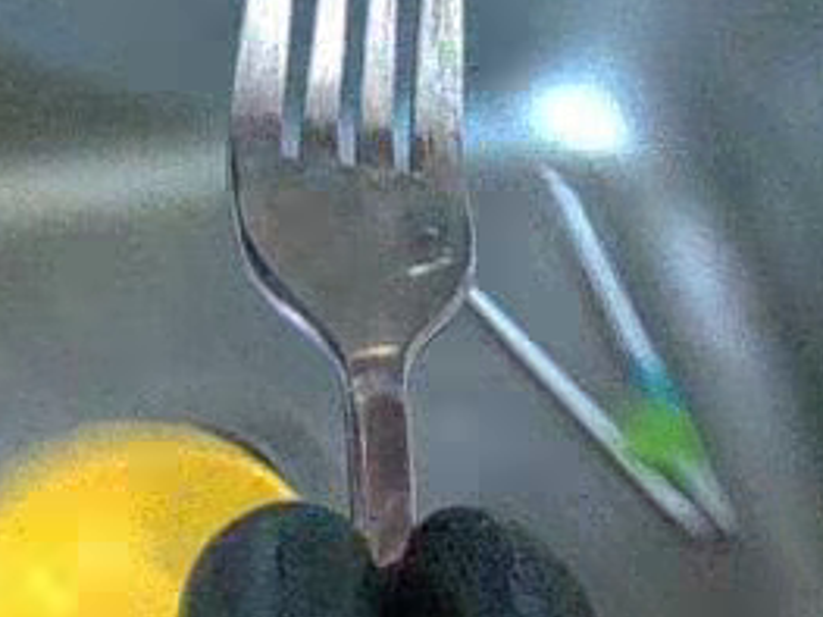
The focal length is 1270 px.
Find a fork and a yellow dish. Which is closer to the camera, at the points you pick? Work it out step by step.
Fork: at (352, 202), depth: about 13.2 cm
Yellow dish: at (32, 587), depth: about 35.7 cm
Comparison: 13.2 < 35.7
Answer: fork
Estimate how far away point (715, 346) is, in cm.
42.9
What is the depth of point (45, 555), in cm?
36.2
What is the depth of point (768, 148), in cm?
40.5
